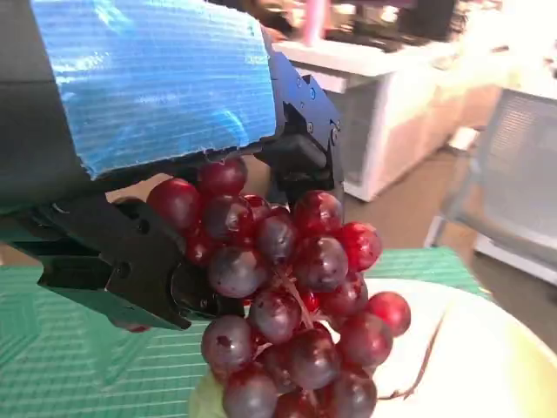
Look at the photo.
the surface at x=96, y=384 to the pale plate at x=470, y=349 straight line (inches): 12.2
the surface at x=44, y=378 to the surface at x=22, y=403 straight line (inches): 0.8
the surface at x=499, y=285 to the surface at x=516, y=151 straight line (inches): 31.2
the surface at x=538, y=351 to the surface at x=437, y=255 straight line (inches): 7.1
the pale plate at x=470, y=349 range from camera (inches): 11.0
